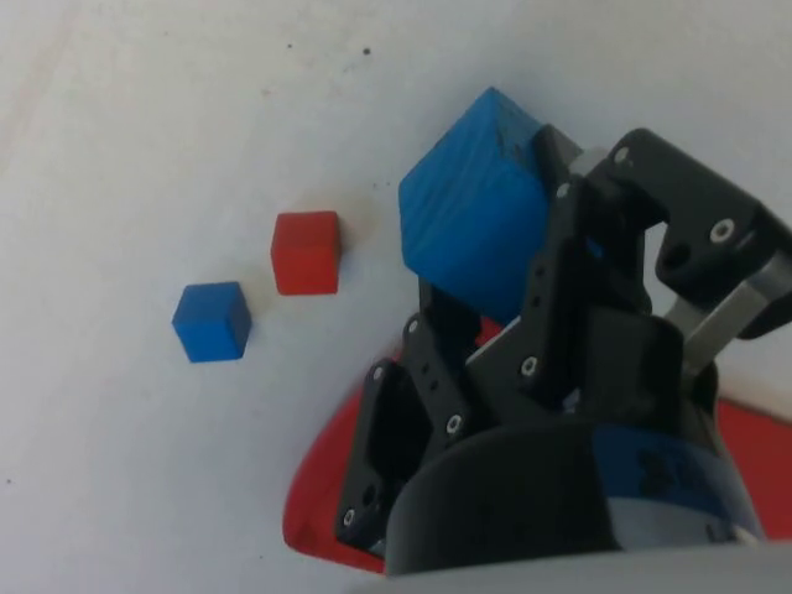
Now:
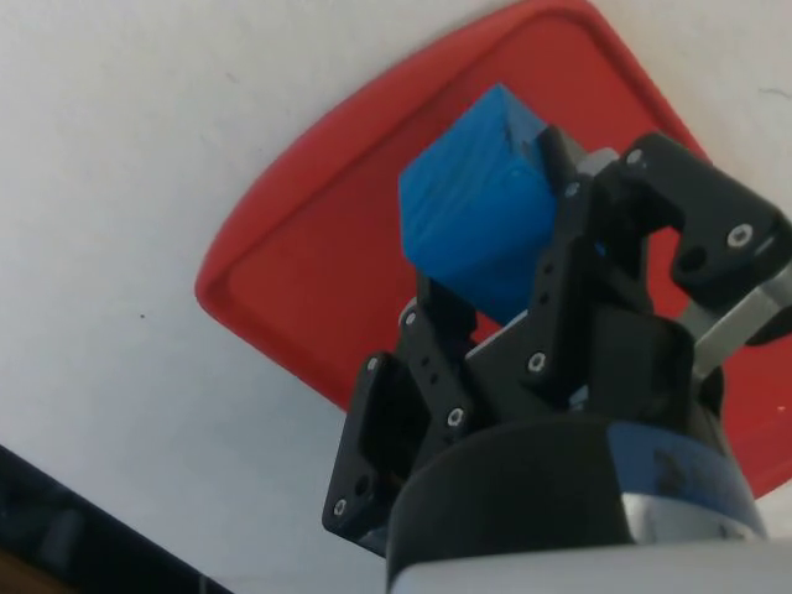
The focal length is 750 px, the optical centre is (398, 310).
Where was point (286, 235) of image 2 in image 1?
[337, 490]
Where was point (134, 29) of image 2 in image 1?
[178, 405]
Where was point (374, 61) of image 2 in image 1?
[347, 375]
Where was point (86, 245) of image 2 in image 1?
[202, 527]
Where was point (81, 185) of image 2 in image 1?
[183, 495]
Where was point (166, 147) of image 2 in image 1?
[229, 460]
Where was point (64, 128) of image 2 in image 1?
[159, 468]
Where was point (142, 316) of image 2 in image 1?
[261, 558]
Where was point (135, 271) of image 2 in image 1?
[243, 534]
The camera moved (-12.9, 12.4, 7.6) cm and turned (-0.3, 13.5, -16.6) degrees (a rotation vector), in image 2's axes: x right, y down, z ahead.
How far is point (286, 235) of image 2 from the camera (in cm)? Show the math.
Same point in image 1: (337, 490)
Lens distortion: small
Without the rotation = (337, 490) rotated by (0.3, -13.5, 16.6) degrees = (102, 443)
Disparity in y = 443 - 235 = 208 px
Pixels from centre = 443 - 310 = 133 px
Depth = (focal length × move down - pixels from centre × move ahead) / disparity = (750 × 12.4 - 133 × 7.6) / 208 = (9300 - 1010.8) / 208 = 8289.2 / 208 = 39.9 cm
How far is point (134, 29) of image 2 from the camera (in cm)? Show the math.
Same point in image 1: (178, 405)
Lens distortion: small
Without the rotation = (178, 405) rotated by (0.3, -13.5, 16.6) degrees = (-50, 310)
Disparity in y = 310 - 29 = 281 px
Pixels from centre = 310 - 310 = 0 px
Depth = (focal length × move down - pixels from centre × move ahead) / disparity = (750 × 12.4 - 0 × 7.6) / 281 = (9300 - 0) / 281 = 9300 / 281 = 33.1 cm
